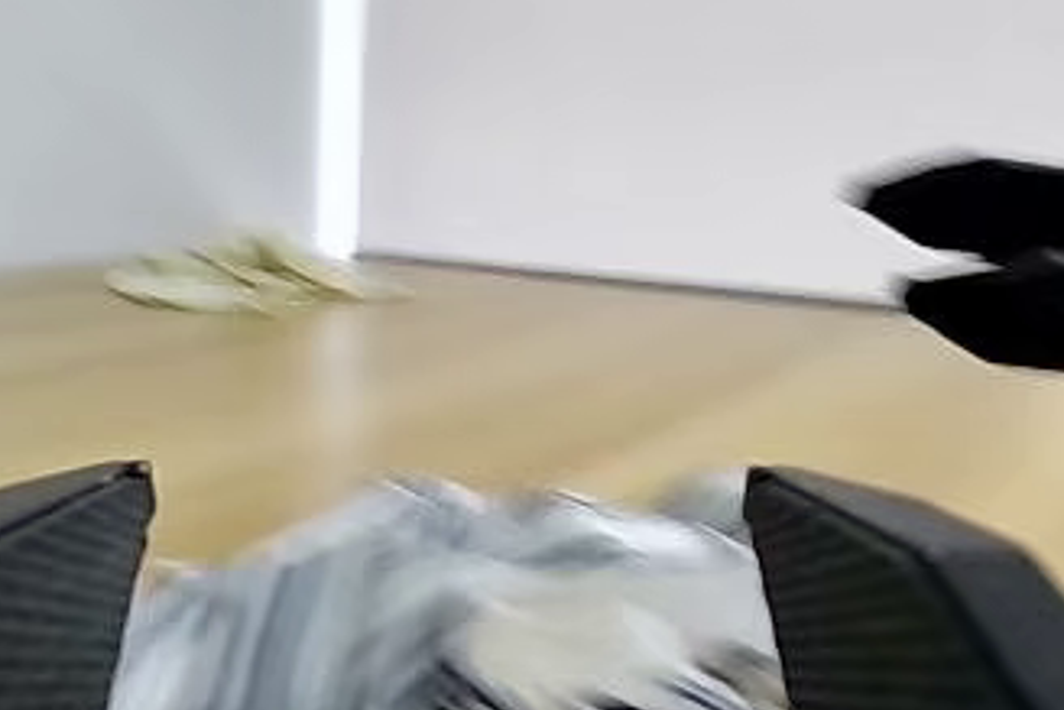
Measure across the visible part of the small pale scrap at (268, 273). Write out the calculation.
Actual span ≈ 22.1 cm
Opposite edges: (108, 273), (358, 273)
Span in pixels = 358 − 108 = 250 px
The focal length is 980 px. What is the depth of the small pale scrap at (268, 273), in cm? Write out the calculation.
Depth = focal length × actual span ÷ span in pixels = 980 × 22.1 ÷ 250 = 86.6 cm
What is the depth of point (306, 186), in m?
1.075
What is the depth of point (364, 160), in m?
1.152
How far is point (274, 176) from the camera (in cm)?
103.6
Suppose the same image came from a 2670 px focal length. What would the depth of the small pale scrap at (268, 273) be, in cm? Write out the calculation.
Depth = focal length × actual span ÷ span in pixels = 2670 × 22.1 ÷ 250 = 236.0 cm
